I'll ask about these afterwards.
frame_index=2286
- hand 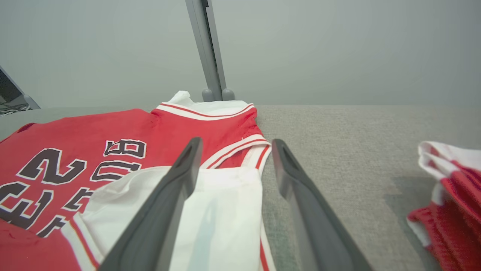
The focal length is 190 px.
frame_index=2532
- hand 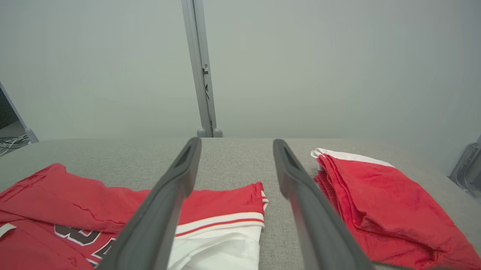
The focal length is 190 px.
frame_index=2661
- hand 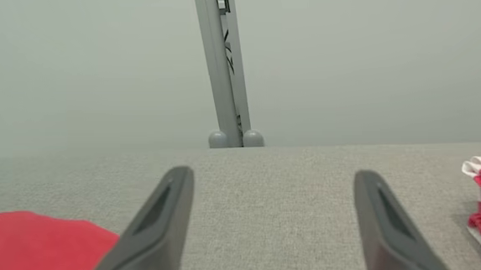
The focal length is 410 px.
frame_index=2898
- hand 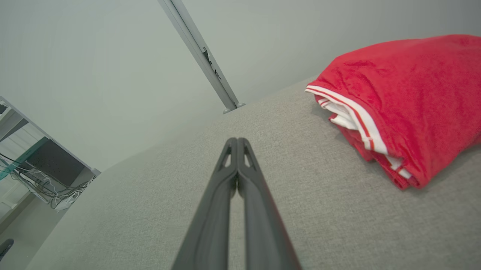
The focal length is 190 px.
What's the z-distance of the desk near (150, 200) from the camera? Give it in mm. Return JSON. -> {"result_mm": 337}
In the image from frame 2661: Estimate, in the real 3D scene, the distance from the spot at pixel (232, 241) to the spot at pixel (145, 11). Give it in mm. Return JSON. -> {"result_mm": 535}
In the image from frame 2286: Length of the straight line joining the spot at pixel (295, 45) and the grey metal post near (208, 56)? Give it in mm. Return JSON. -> {"result_mm": 244}
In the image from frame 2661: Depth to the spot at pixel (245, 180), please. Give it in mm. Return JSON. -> {"result_mm": 422}
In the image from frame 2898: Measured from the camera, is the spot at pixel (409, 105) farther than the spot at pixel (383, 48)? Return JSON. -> {"result": false}
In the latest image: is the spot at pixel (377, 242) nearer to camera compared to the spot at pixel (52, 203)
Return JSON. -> {"result": true}
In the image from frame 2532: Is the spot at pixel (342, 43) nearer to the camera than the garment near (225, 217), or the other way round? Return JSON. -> {"result": "garment near (225, 217)"}
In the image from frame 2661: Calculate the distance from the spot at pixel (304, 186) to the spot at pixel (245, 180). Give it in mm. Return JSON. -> {"result_mm": 63}
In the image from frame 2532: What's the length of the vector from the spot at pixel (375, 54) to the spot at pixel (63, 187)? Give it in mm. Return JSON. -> {"result_mm": 831}
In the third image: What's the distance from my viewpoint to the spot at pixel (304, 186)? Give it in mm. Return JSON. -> {"result_mm": 396}
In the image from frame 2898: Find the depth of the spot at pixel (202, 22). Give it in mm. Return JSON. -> {"result_mm": 619}
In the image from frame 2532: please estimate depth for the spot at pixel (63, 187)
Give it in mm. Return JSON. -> {"result_mm": 275}
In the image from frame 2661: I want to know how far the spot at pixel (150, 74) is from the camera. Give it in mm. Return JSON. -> {"result_mm": 802}
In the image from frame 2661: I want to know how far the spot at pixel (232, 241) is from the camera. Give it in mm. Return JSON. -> {"result_mm": 333}
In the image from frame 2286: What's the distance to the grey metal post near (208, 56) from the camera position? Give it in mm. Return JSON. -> {"result_mm": 542}
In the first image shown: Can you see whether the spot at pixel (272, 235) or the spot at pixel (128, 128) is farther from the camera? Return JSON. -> {"result": "spot at pixel (128, 128)"}
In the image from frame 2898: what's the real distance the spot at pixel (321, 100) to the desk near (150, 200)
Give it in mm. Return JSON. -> {"result_mm": 338}
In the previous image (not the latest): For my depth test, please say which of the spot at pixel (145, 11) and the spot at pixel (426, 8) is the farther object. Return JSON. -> {"result": "spot at pixel (145, 11)"}
